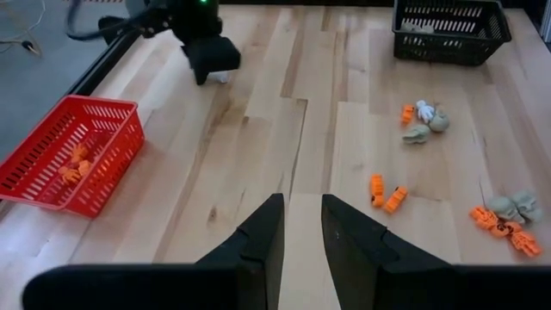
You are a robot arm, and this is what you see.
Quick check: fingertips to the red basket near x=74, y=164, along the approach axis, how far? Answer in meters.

0.236 m in the pointing direction.

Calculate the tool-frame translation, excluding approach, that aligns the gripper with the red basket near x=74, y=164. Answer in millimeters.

It's 275 mm left and 75 mm down in the gripper's frame.

